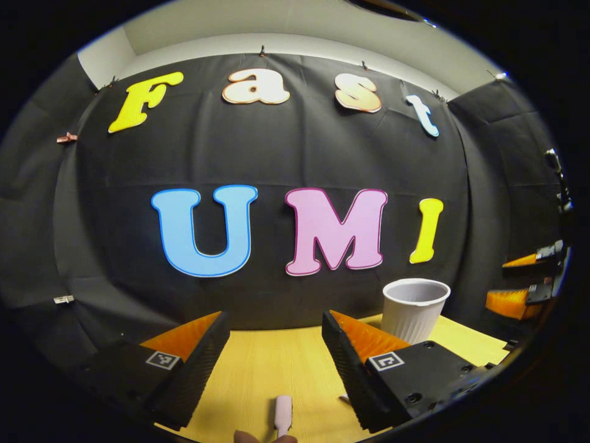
1. Which is nearest the camera out of the point at (x=355, y=343) and the point at (x=256, y=224)?
point at (x=355, y=343)
2. what depth is the point at (x=277, y=323) at
(Unit: millimetres) Digits only.
607
3. Estimate the camera's range to the point at (x=193, y=204). (Unit: millimetres) Digits only.
485
4. Is the point at (x=407, y=179) nearer to the point the photo was taken from than the point at (x=115, y=158)?
no
